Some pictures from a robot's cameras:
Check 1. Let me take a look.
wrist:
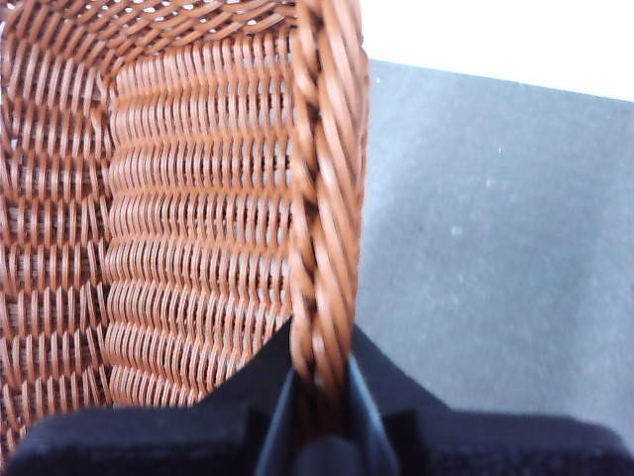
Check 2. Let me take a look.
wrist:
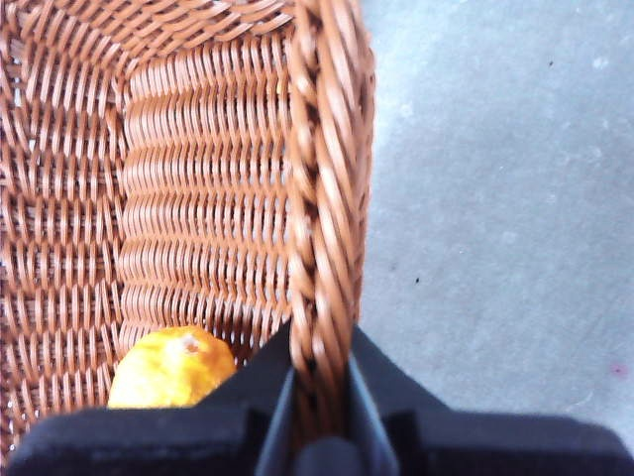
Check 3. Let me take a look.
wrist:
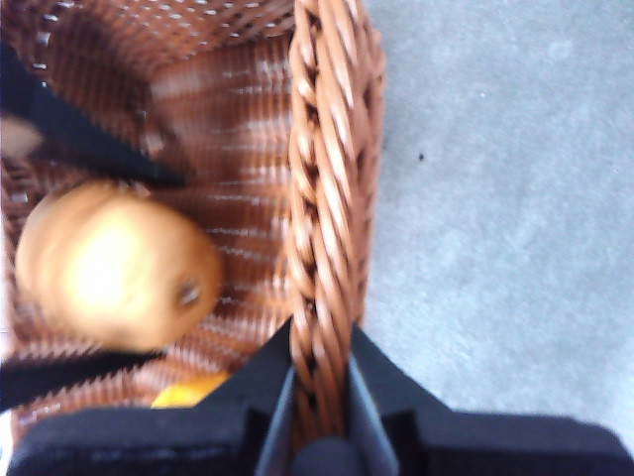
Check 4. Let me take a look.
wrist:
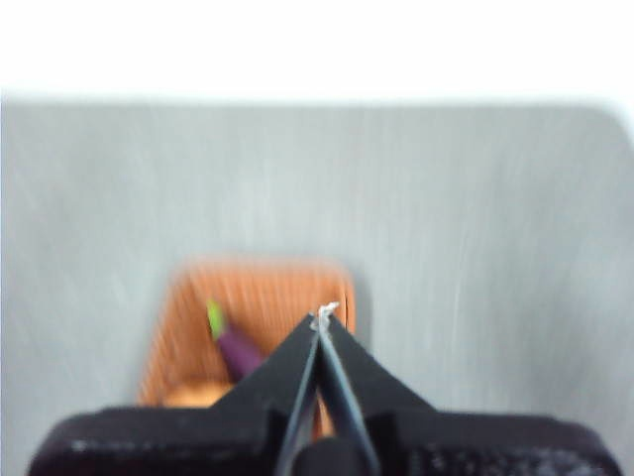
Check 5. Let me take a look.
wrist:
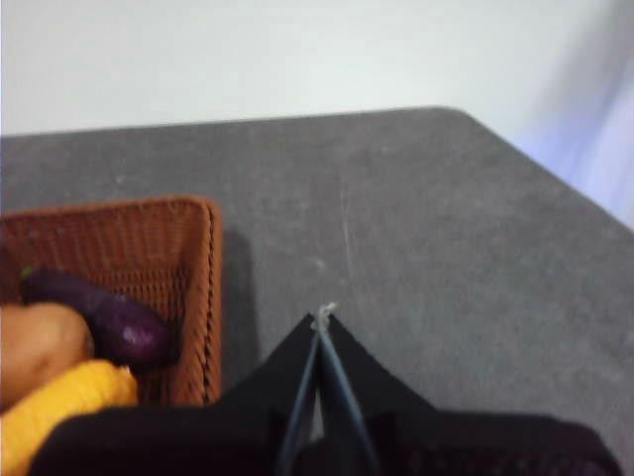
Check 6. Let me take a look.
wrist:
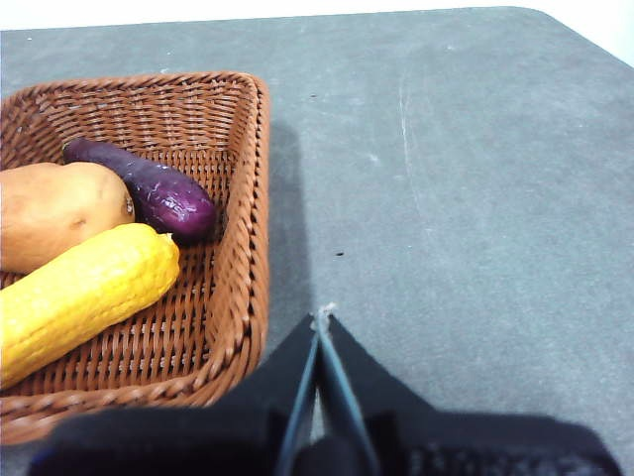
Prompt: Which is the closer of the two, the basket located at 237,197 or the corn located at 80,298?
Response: corn

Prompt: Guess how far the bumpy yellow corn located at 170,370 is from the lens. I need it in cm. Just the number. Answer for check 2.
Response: 16.2

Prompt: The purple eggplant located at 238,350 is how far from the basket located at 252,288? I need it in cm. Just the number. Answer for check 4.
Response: 7.1

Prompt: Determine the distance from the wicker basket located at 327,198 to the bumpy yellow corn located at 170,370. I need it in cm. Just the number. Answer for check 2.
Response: 10.2

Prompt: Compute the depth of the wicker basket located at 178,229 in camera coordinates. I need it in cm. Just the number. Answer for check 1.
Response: 21.5

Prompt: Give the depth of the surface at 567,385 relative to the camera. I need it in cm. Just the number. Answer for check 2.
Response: 33.3

